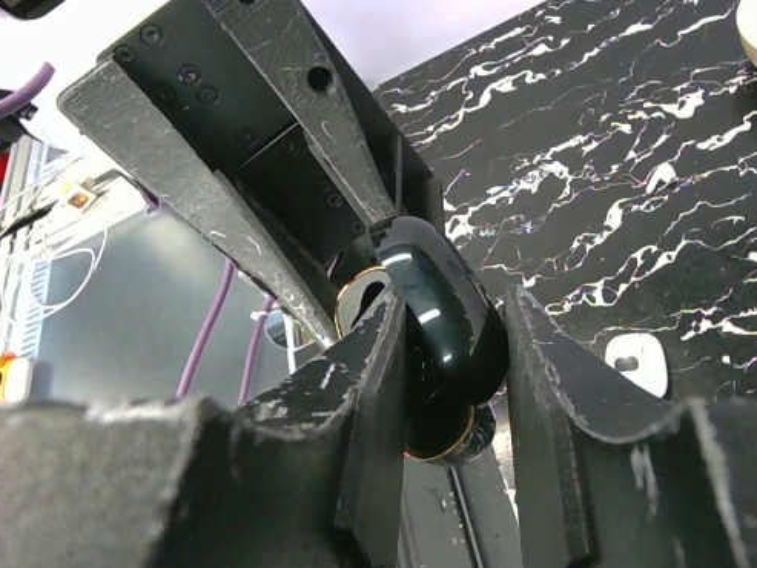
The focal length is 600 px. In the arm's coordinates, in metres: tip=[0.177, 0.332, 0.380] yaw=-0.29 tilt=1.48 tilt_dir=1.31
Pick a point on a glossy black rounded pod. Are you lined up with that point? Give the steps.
Glossy black rounded pod: at (461, 324)
Going straight down, the gripper lands at: (629, 510)
Offset right in the picture: about 0.007 m, ignoring height (the point only appears left of the landing spot because of the viewpoint)
Offset up in the picture: about -0.016 m, ignoring height (the point only appears above the landing spot because of the viewpoint)
Picture right, in the arm's axes = (cos(yaw), sin(yaw)) = (cos(-0.29), sin(-0.29)) = (0.958, -0.286)
Picture up, in the arm's axes = (-sin(yaw), cos(yaw)) = (0.286, 0.958)
Move = offset right * picture right + offset up * picture up = 0.007 * (0.958, -0.286) + (-0.016) * (0.286, 0.958) = (0.002, -0.017) m
New position = tip + move = (0.177, 0.332) + (0.002, -0.017) = (0.179, 0.315) m
Length of the move = sqrt(0.002^2 + (-0.017)^2) = 0.017 m
Lined up (within 0.02 m)? 0.017 < 0.02, so yes
